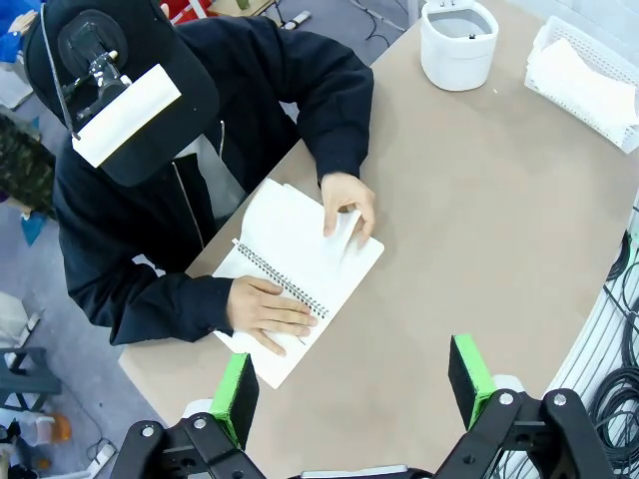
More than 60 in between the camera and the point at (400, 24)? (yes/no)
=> Yes
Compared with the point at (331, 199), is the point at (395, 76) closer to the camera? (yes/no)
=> No
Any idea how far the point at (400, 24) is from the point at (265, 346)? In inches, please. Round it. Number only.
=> 79
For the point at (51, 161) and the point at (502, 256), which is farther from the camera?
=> point at (51, 161)
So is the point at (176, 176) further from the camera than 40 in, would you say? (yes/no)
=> No
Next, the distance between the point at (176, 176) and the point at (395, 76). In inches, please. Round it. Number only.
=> 18
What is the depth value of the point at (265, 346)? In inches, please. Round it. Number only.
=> 22
